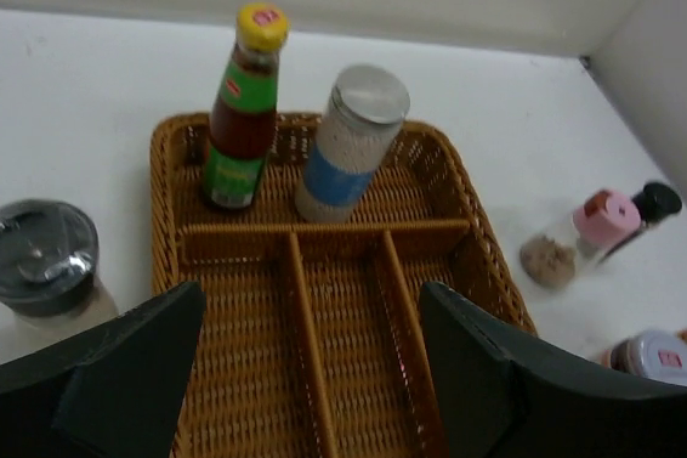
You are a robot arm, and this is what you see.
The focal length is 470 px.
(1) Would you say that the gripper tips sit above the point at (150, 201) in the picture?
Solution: No.
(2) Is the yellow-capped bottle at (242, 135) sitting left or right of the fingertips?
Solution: Left.
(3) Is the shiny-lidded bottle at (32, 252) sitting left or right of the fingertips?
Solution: Left.
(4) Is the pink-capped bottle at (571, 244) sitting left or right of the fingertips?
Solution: Right.
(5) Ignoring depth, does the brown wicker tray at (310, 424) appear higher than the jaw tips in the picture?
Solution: No.
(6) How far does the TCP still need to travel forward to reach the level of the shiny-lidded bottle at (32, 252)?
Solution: Roughly 6.9 cm.
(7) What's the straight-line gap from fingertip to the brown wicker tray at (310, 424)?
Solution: Roughly 23.6 cm.
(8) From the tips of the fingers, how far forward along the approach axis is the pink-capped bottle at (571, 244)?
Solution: Roughly 20.4 cm.
